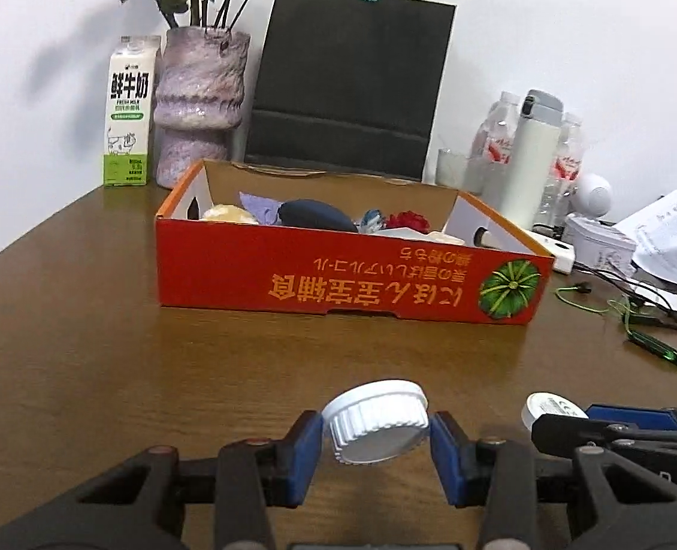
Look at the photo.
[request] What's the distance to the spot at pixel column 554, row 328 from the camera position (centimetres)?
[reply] Looks like 39.1 cm.
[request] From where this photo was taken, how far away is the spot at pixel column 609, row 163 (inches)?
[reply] About 28.4 in from the camera.
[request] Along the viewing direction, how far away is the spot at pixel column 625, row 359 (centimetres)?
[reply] The depth is 35.4 cm.
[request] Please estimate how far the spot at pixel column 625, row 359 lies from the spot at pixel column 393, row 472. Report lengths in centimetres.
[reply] It comes to 28.3 cm.
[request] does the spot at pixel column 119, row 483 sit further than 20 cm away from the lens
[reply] no
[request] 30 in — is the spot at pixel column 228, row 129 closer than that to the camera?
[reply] yes
